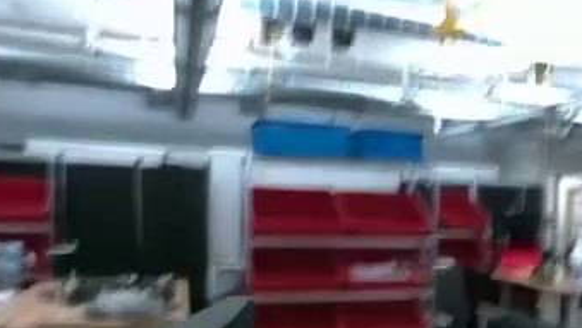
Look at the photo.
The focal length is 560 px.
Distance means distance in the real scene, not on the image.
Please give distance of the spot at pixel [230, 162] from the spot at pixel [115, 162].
About 0.8 m, straight-line.
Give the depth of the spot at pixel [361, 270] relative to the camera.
Estimated at 3.5 m.
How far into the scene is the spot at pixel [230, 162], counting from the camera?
It's about 4.2 m away.
